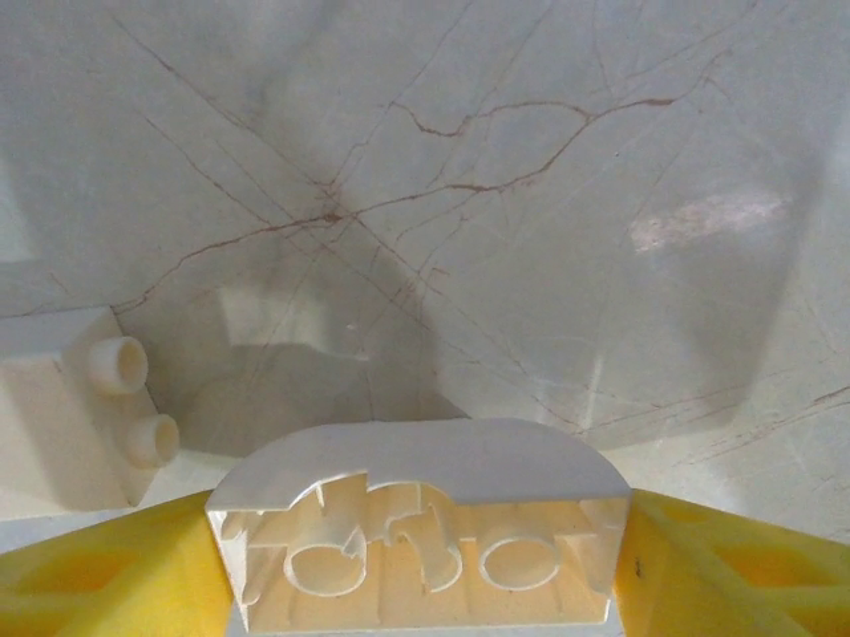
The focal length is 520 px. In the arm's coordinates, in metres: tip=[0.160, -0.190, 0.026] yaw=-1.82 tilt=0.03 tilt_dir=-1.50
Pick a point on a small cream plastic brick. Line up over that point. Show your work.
Small cream plastic brick: pixel (446, 523)
Going straight down, the gripper lands at: (421, 517)
Gap right in the picture ≈ 0.004 m
Gap up in the picture ≈ 0.007 m
Picture right, in the arm's axes = (cos(yaw), sin(yaw)) = (cos(-1.82), sin(-1.82)) = (-0.247, -0.969)
Picture up, in the arm's axes = (-sin(yaw), cos(yaw)) = (0.969, -0.247)
Move = gap right × picture right + gap up × picture up = 0.004 × (-0.247, -0.969) + 0.007 × (0.969, -0.247) = (0.006, -0.006) m
New position = tip + move = (0.160, -0.190) + (0.006, -0.006) = (0.166, -0.196) m
Distance to move = √(0.006² + (-0.006)²) = 0.008 m
Lined up before moving (within 0.02 m)? 0.008 < 0.02, so yes
